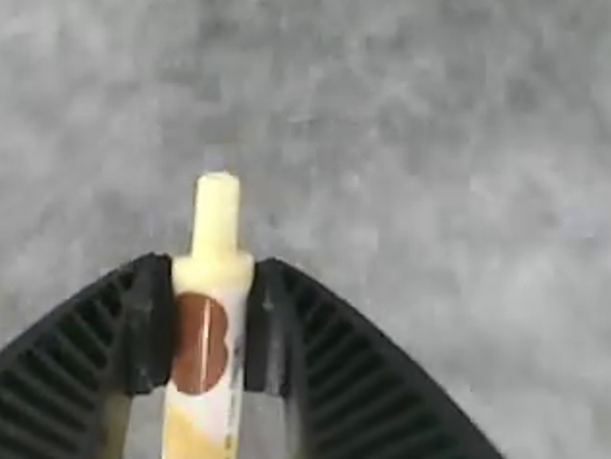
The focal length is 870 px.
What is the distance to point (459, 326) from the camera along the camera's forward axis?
0.147 m

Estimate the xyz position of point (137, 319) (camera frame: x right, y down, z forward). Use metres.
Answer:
(-0.022, 0.012, 0.115)

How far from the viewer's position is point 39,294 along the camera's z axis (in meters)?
0.153

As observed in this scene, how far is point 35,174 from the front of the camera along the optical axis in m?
0.145

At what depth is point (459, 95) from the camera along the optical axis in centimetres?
13.3

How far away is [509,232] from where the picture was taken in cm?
14.0

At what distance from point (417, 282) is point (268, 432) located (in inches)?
1.53

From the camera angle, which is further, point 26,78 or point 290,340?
point 26,78

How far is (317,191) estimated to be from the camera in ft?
0.463

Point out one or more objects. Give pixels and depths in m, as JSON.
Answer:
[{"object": "spotted pen", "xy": [201, 346], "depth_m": 0.123}]

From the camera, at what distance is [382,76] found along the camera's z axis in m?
0.133

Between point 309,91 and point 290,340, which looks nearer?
point 290,340

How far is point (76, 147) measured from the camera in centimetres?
14.2

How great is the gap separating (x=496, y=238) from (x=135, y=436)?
0.074m

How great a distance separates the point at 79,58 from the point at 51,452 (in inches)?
2.70

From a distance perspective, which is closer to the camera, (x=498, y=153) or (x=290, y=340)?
(x=290, y=340)

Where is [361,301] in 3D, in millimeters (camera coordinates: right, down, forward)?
(9, 12, 147)

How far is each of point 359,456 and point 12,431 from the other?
0.036m
